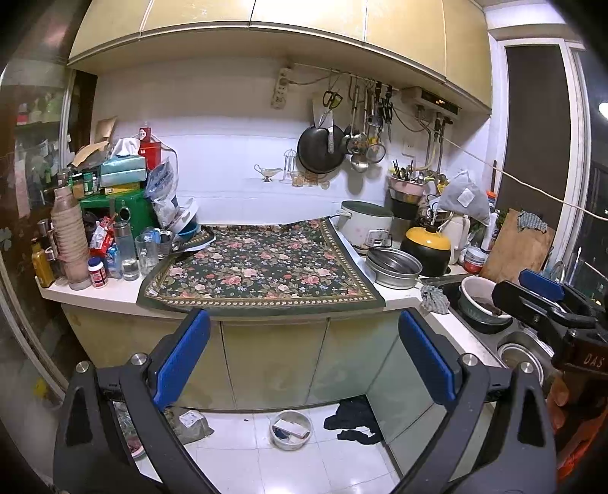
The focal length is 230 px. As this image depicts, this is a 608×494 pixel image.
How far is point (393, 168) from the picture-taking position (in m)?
1.04

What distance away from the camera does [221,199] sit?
101.1 cm

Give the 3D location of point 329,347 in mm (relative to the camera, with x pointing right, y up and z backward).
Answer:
(88, -365, -768)

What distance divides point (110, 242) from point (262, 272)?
54.1 centimetres

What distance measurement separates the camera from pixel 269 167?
3.272 feet

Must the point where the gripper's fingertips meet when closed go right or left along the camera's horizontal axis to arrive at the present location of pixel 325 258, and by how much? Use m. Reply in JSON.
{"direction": "right", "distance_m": 0.083}

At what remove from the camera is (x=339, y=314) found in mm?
667

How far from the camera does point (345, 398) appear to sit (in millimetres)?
1010

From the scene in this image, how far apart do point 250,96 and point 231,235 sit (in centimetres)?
63.4

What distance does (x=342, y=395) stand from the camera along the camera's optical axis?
98.3cm

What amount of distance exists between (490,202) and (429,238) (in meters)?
0.47

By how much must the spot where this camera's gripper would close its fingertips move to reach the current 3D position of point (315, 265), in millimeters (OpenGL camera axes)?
(43, -42, -732)

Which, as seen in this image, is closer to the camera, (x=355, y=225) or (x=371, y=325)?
(x=371, y=325)

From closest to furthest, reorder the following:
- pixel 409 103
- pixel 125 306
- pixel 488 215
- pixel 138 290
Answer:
pixel 125 306 < pixel 138 290 < pixel 488 215 < pixel 409 103

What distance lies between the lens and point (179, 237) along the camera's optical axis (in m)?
0.83

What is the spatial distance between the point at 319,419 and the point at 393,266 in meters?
0.84

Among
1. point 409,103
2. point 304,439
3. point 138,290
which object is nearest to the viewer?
point 138,290

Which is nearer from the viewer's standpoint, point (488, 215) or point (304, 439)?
point (304, 439)

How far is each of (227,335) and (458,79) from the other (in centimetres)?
135.6

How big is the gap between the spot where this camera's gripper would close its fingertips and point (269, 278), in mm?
632

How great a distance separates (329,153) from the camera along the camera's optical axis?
95.0 cm

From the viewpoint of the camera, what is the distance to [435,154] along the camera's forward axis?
3.612ft

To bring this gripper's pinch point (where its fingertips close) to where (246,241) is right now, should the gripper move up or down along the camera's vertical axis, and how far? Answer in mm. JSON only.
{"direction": "up", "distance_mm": 52}

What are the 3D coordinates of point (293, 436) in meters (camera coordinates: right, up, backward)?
(-0.046, -0.813, -0.743)

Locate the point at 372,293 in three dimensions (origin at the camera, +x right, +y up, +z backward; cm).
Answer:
(22.5, -15.9, -73.1)

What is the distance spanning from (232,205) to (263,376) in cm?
75.2

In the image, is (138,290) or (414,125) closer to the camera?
(138,290)
